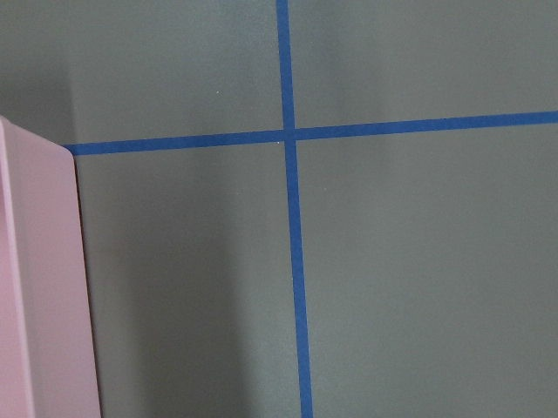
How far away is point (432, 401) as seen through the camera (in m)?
0.349

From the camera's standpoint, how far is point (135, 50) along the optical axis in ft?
1.149

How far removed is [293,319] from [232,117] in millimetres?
184

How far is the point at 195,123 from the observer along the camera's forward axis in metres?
0.350

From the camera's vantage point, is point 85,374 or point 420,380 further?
point 420,380

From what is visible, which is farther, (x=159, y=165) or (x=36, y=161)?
(x=159, y=165)

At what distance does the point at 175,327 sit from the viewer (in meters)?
0.352

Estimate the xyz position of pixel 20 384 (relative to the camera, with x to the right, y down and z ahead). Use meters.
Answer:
(-0.226, 0.154, 0.349)

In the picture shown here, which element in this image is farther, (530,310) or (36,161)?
(530,310)

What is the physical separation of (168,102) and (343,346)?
0.261 metres

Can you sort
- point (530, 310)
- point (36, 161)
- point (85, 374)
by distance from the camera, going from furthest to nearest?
point (530, 310) → point (85, 374) → point (36, 161)

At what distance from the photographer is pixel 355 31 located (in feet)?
1.141

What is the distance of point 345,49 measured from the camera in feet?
1.142

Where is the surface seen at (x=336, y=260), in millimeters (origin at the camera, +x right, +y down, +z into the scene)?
(49, 46, 350)

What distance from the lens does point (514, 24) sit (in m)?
0.345

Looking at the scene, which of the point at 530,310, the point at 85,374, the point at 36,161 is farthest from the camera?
the point at 530,310

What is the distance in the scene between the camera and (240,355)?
1.153 feet

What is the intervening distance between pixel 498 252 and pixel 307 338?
18.1cm

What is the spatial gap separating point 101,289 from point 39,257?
0.281ft

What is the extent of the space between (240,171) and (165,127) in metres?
0.076

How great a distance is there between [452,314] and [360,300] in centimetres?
8.0

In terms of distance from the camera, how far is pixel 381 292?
0.350 metres

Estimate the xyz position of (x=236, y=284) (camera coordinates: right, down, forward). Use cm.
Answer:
(-3.8, 6.7, 35.1)
